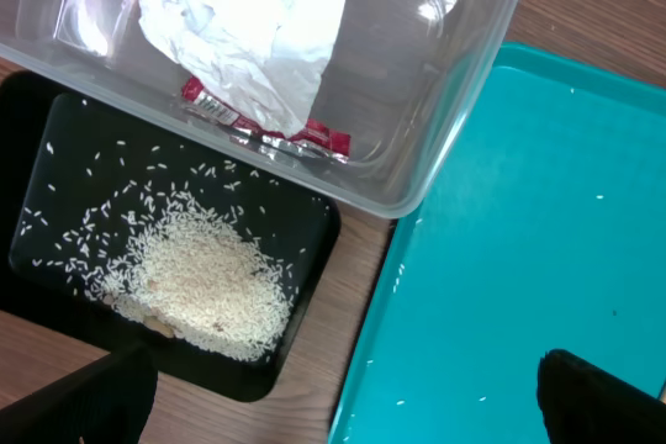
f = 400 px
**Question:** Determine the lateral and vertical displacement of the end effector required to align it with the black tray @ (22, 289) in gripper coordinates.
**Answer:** Move 28 cm left and 13 cm down.

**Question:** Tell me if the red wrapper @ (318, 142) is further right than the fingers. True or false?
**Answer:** False.

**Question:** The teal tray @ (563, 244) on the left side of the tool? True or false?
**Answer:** False.

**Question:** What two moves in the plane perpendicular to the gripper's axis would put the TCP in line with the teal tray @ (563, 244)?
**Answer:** It's 18 cm right and 9 cm down.

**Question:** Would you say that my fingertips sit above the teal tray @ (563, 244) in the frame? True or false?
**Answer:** False.

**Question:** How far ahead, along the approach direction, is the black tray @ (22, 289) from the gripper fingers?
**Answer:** About 21 cm.

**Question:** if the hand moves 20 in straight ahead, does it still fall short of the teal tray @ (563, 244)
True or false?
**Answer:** False.

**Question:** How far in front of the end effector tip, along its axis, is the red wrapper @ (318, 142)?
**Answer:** It's 21 cm.

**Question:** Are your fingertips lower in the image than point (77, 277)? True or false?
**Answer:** True.

